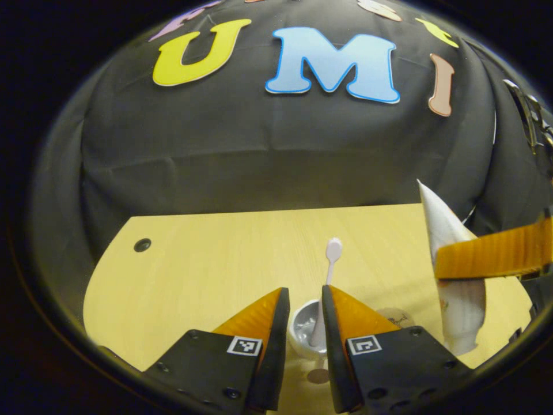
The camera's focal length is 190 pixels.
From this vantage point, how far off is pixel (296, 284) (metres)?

0.283

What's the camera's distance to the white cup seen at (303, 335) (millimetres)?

128

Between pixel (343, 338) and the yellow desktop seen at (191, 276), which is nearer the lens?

pixel (343, 338)

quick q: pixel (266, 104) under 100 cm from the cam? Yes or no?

Yes.

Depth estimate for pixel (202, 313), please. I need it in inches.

8.8

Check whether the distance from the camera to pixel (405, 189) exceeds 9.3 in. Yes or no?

Yes.

